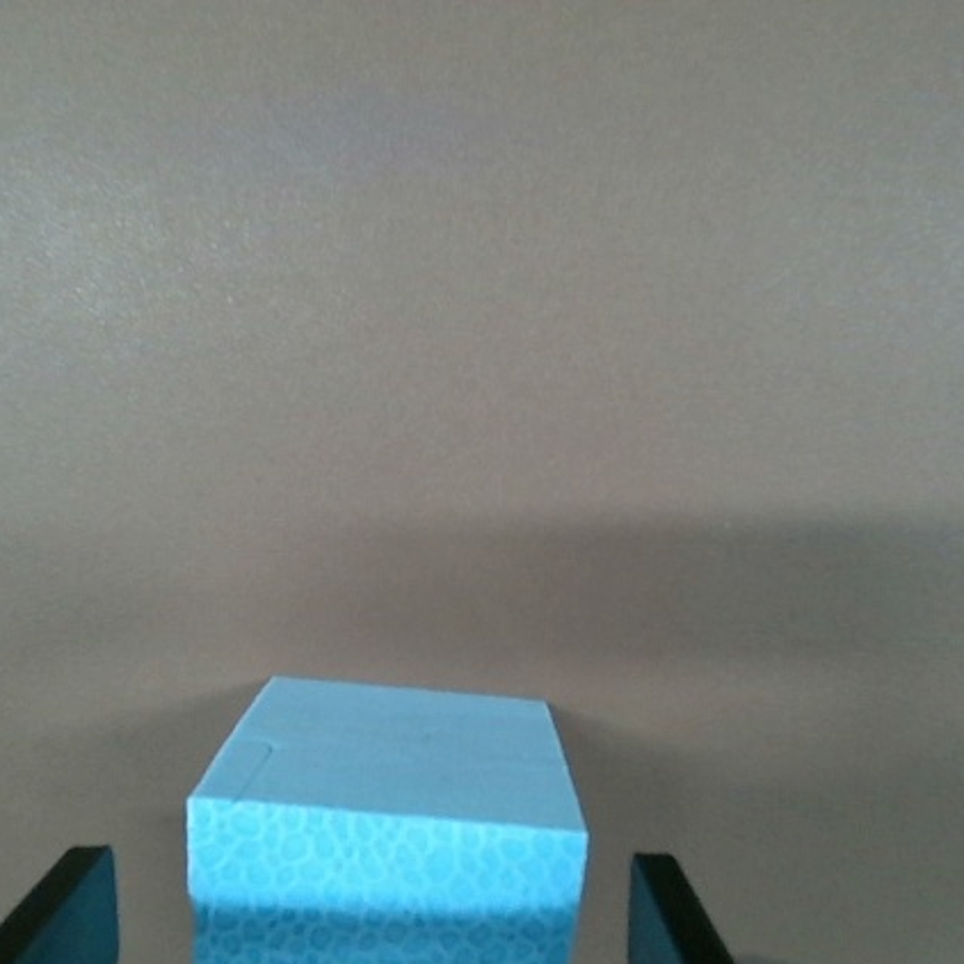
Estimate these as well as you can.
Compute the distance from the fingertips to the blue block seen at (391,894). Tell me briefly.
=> About 0.033 m straight-line.
